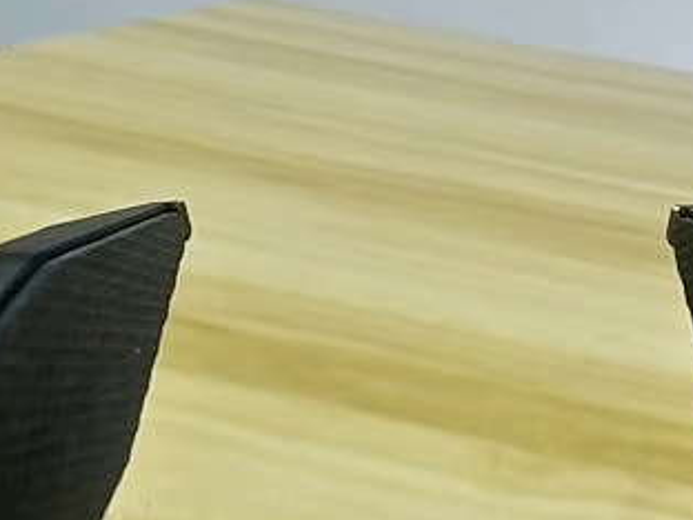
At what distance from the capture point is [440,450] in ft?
0.730

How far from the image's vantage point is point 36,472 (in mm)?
71

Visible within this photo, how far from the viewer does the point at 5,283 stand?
7.1 centimetres

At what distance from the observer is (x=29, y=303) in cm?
7.1

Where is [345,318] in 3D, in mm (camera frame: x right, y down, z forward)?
(0, 24, 284)

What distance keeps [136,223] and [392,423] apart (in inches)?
6.16

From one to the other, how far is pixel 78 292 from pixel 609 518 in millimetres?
179

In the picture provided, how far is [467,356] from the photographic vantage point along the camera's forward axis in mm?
266

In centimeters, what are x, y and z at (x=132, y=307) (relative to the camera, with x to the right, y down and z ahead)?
(-2.7, 0.6, 9.1)

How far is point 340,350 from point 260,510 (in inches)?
2.95

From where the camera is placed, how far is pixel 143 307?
0.310 ft

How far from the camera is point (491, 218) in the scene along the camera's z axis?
38.5cm

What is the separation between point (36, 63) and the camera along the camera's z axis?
0.578 meters

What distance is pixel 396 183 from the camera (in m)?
0.418

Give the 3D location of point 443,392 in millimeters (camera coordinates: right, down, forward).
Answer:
(35, 48, 247)
